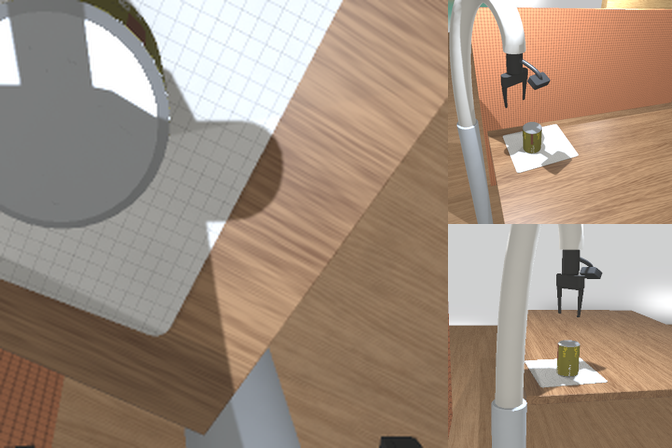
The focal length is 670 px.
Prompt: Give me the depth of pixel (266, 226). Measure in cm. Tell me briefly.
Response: About 35.7cm.

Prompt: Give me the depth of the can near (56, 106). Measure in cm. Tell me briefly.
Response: About 21.3cm.

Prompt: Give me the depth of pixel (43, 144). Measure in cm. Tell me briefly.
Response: About 21.6cm.

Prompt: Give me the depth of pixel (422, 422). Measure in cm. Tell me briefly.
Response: About 143.2cm.

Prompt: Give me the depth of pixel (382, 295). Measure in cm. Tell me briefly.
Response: About 130.7cm.

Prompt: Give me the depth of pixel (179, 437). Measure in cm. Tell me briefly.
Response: About 137.9cm.

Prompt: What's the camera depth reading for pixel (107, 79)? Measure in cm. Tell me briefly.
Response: It's about 21.2cm away.

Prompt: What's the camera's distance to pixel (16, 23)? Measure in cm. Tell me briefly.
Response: Close to 20.3cm.

